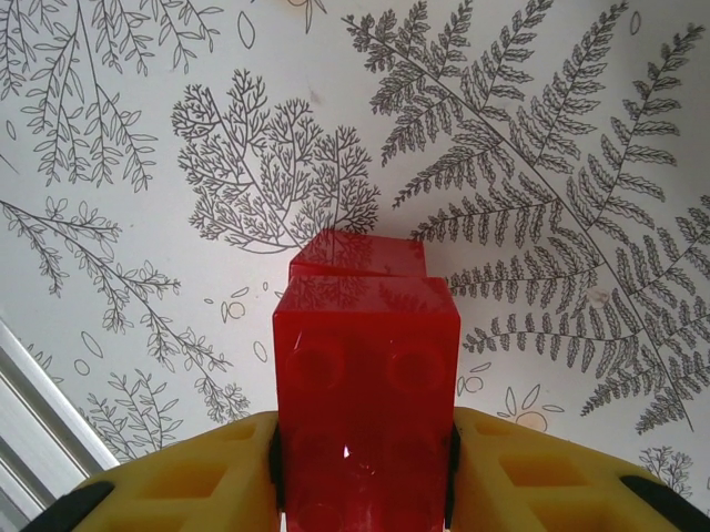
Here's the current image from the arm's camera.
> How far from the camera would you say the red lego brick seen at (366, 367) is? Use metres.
The camera is 0.076 metres from the red lego brick seen at (366, 367).
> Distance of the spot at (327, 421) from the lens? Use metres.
0.078 metres, roughly.
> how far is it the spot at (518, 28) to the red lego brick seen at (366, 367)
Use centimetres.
About 9.8 centimetres, straight-line.
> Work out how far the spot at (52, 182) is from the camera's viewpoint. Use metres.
The spot at (52, 182) sits about 0.140 metres away.
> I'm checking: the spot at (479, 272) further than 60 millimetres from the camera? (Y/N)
Y
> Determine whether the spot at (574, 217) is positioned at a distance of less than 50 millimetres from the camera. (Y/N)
N
